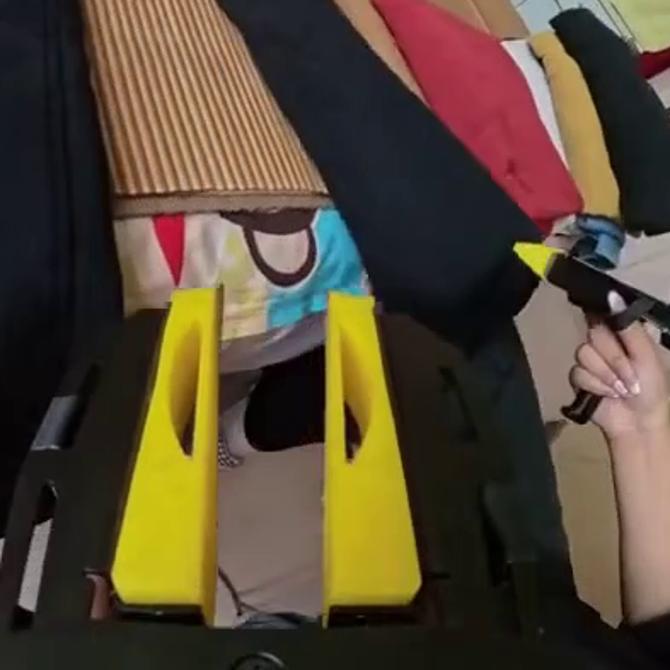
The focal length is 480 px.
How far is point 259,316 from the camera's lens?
0.382 meters

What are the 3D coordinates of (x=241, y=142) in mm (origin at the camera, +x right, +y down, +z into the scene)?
(-74, -156, 363)

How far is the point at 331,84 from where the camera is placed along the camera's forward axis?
16.28 inches

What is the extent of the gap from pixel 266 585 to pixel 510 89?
115.5 centimetres

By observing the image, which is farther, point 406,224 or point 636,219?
point 636,219

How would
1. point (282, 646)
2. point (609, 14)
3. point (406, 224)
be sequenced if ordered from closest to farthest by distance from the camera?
point (282, 646) → point (406, 224) → point (609, 14)

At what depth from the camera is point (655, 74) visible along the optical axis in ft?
7.239

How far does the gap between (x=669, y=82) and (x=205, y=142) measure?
304.3 cm

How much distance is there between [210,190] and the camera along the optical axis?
0.328m

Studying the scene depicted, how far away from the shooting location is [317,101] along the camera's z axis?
411mm

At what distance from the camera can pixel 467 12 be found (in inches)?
37.64

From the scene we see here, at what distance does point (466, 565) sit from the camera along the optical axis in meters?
0.069

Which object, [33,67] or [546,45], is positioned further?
[546,45]

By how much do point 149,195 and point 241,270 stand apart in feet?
0.295

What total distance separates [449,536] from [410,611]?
0.014 m

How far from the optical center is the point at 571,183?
29.01 inches

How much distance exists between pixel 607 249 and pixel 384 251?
0.640 metres

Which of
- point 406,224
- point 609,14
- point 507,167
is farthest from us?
point 609,14

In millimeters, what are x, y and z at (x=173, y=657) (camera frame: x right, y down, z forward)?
(-18, 39, 48)

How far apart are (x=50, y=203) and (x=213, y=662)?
24.6 cm

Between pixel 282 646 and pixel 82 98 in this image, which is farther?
pixel 82 98

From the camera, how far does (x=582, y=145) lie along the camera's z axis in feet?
2.510

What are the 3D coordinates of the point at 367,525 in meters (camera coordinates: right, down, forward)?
(0.006, 0.030, 0.073)
